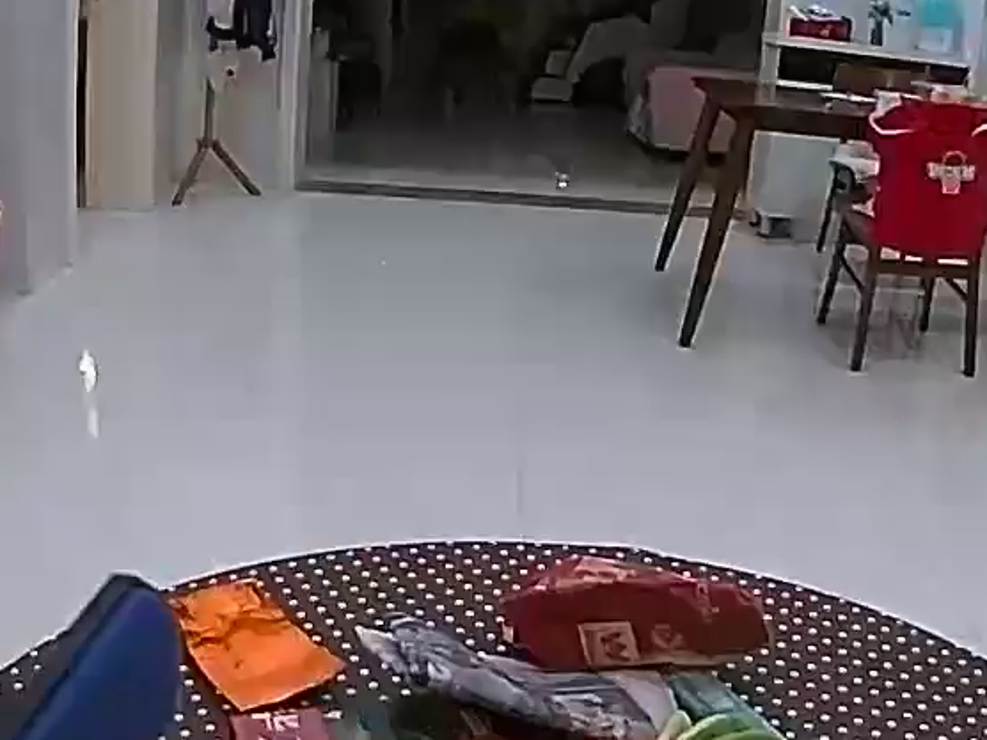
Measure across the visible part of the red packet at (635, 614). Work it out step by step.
Actual span ≈ 12.3 cm
Endpoints: (503, 614), (765, 614)
Apparent span = 765 - 503 = 262 px
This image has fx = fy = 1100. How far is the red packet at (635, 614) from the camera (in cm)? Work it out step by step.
Depth = focal length * actual span / apparent span = 1100 * 12.3 / 262 = 51.6 cm
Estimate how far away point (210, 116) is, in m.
4.621
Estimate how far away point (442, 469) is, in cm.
232.6
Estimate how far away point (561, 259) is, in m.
4.135
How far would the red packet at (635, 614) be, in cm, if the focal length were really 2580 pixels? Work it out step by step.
Depth = focal length * actual span / apparent span = 2580 * 12.3 / 262 = 121.1 cm
